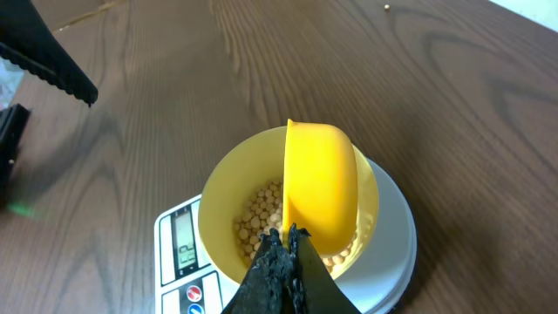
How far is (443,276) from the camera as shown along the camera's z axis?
0.677ft

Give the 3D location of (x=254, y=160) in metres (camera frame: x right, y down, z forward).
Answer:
(-0.018, 0.004, 0.231)

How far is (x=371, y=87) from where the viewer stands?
0.336 meters

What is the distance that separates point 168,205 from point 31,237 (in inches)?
7.15

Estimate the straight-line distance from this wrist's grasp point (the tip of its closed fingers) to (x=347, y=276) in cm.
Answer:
11.4

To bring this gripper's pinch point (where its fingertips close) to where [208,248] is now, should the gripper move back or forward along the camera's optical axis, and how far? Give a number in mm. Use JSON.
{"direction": "forward", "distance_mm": 85}

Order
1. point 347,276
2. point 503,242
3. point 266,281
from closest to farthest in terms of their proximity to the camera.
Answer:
1. point 266,281
2. point 347,276
3. point 503,242

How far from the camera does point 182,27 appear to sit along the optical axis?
563 millimetres

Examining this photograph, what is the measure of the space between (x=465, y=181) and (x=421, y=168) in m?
0.036

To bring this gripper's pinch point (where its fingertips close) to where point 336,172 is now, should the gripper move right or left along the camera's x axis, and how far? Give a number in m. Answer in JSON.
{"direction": "right", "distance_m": 0.025}

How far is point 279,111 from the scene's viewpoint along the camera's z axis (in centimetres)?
35.1

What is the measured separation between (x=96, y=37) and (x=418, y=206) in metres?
0.743

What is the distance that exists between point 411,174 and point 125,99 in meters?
0.434

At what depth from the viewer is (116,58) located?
559mm

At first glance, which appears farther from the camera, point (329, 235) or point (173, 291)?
point (173, 291)

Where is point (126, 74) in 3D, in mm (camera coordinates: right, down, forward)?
(-269, -146, 507)

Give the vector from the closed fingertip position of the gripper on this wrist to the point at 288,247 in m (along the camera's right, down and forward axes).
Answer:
(0.004, -0.005, -0.004)

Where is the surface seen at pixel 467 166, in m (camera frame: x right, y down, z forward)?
(0.171, 0.009, 0.250)

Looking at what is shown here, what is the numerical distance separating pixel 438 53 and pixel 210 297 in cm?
36.3

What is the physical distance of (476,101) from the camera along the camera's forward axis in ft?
0.942

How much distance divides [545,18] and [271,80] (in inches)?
12.89

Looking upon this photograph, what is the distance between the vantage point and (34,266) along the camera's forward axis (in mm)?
309

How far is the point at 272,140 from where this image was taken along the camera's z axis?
0.224 m

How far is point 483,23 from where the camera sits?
0.352m

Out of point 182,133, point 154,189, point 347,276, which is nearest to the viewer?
point 347,276

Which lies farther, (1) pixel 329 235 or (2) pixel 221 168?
(2) pixel 221 168

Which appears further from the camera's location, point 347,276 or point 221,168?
point 221,168
